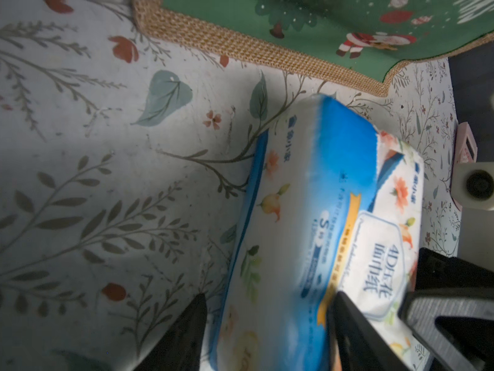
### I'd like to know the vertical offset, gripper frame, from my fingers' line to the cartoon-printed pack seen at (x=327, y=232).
34 millimeters up

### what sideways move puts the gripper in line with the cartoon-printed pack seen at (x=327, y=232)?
24 millimeters to the right

